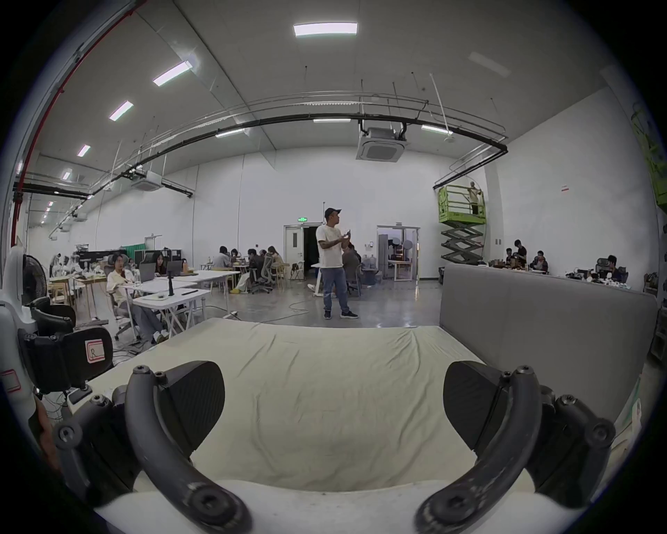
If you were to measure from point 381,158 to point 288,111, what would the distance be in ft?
10.144

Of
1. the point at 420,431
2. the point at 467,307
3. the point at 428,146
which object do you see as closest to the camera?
the point at 420,431

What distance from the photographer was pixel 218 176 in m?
7.087

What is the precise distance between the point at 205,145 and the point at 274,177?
125.76 inches

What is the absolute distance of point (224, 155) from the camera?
6701mm

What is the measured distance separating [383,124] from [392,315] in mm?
5469

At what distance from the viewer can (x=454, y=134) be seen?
4864 millimetres

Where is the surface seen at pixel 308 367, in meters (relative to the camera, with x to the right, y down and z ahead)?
(-0.128, 0.510, 0.914)

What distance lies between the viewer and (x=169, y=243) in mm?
7350

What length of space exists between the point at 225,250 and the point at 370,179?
5644 millimetres

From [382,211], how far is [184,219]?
341.48 inches

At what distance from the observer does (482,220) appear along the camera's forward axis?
5474mm

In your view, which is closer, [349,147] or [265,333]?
[265,333]

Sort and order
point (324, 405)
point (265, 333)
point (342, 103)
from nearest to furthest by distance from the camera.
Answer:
point (324, 405) → point (265, 333) → point (342, 103)

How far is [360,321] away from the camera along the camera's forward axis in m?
3.018

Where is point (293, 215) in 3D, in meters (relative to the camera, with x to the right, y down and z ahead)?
(-1.525, -1.945, 7.176)

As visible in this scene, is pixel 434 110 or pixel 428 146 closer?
pixel 434 110

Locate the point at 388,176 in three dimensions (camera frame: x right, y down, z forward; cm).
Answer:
(214.2, -348.9, 694.7)

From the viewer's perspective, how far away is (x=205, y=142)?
211.13 inches

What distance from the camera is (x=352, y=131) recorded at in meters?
5.752

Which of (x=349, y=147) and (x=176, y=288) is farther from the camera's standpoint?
(x=349, y=147)

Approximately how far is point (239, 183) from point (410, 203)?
22.669 ft

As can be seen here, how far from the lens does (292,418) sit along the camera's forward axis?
0.557 meters
